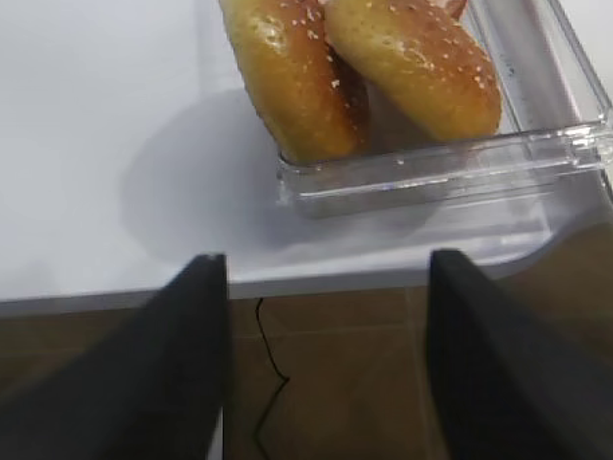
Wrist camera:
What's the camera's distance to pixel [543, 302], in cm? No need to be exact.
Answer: ~115 cm.
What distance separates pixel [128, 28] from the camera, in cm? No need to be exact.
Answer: ~36 cm.
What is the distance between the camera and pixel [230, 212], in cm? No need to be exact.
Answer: ~30 cm.
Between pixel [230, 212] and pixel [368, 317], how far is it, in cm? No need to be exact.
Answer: ~85 cm.
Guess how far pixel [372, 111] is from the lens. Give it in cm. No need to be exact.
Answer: ~30 cm.
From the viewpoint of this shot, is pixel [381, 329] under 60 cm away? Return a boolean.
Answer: False
